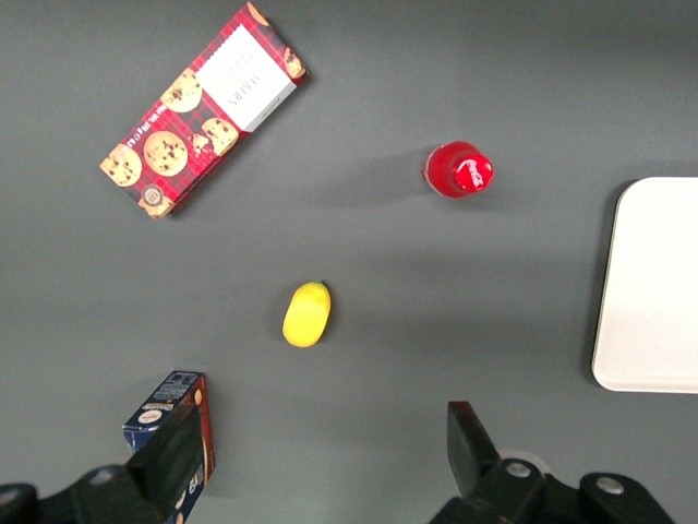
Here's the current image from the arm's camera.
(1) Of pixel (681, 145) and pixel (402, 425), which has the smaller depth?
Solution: pixel (681, 145)
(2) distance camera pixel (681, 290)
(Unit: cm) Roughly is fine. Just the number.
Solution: 51
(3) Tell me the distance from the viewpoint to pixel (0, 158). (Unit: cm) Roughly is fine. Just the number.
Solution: 50
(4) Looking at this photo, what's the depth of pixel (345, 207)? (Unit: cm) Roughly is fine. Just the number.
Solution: 50
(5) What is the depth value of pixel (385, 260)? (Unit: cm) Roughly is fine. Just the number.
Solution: 52
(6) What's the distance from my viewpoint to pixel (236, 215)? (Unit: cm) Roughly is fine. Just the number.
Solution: 51
